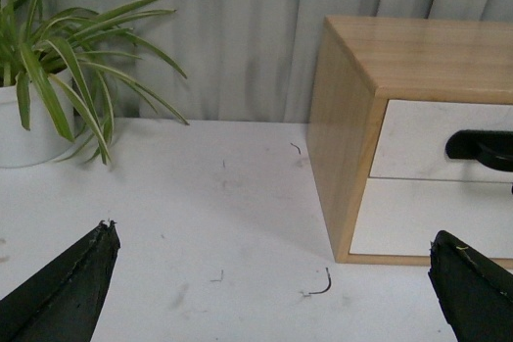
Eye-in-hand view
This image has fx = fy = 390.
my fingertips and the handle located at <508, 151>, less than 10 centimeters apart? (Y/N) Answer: N
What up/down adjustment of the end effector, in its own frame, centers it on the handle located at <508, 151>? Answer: down: 9.8 centimeters
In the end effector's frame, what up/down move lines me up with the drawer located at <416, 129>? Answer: down: 8.8 centimeters
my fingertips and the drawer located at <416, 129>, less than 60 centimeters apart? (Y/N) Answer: Y
